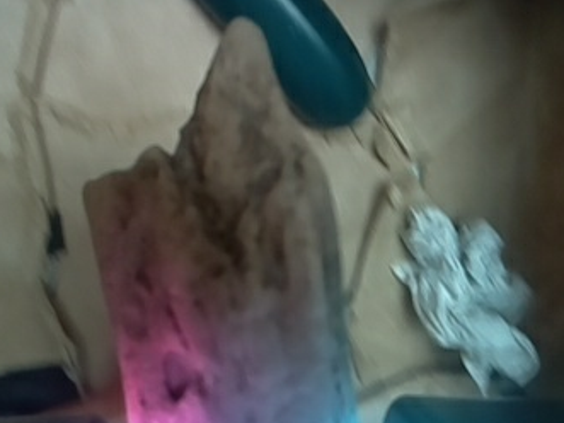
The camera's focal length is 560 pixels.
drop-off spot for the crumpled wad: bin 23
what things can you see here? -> a rough brown piece, a dark teal rounded object, a crumpled whitish wad
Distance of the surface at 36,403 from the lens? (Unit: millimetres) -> 173 millimetres
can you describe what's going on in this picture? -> it's a blurry close-up of a rough, brownish piece with a jagged top, lit pink and blue near the bottom. a dark teal rounded thing sits behind its top, and a crumpled whitish wad lies off to the right. the background is a tan surface with some darker lines across it.
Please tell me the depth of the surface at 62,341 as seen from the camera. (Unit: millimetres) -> 173 millimetres
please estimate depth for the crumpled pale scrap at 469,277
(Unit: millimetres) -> 174 millimetres
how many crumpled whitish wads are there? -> just one
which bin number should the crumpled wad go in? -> bin 23
